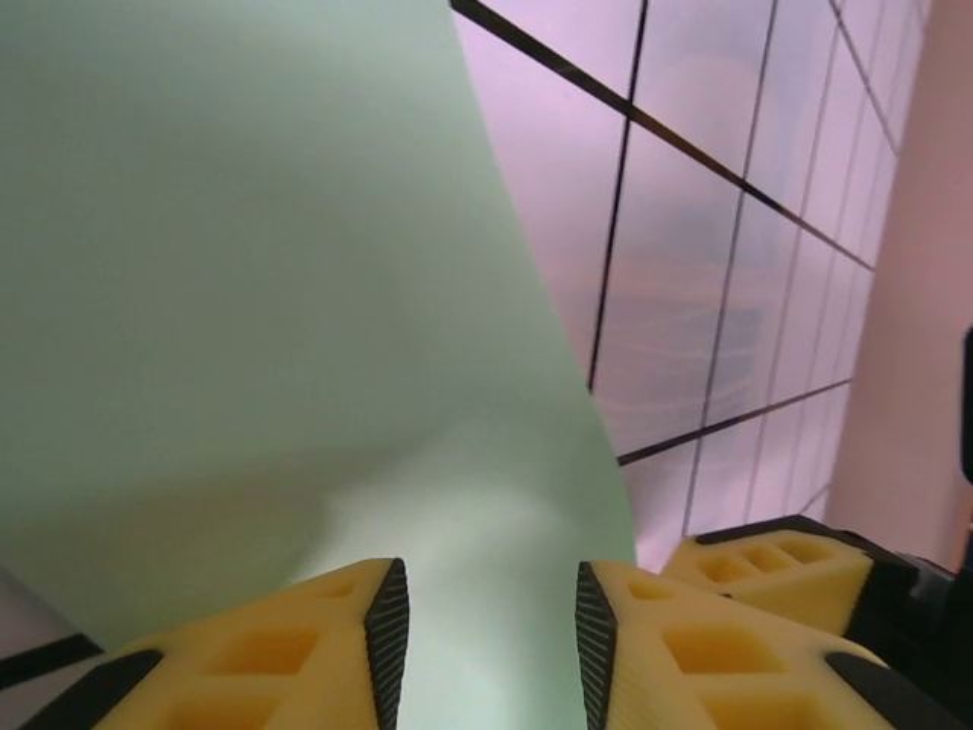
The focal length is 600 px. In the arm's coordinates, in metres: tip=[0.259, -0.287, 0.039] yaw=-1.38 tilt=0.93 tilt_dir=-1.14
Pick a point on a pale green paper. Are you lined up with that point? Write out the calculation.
Pale green paper: pixel (289, 365)
Going straight down, the gripper lands at: (365, 527)
Error right in the picture ≈ -0.013 m
Error up in the picture ≈ 0.033 m
Picture right, in the arm's axes = (cos(yaw), sin(yaw)) = (cos(-1.38), sin(-1.38)) = (0.190, -0.982)
Picture up, in the arm's axes = (-sin(yaw), cos(yaw)) = (0.982, 0.190)
Move = error right × picture right + error up × picture up = -0.013 × (0.190, -0.982) + 0.033 × (0.982, 0.190) = (0.030, 0.019) m
Goal = tip + move = (0.259, -0.287) + (0.030, 0.019) = (0.289, -0.268) m
Distance to move = √(0.030² + 0.019²) = 0.036 m
Lined up (within 0.02 m)? 0.036 ≥ 0.02, so no
